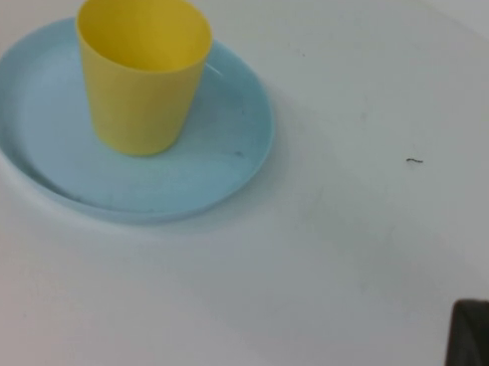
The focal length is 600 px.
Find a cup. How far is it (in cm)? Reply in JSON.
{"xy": [145, 40], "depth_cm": 40.6}
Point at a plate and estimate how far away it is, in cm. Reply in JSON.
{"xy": [37, 113], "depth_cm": 41.0}
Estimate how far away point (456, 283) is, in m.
0.404
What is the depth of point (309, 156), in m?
0.447
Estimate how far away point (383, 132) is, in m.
0.482
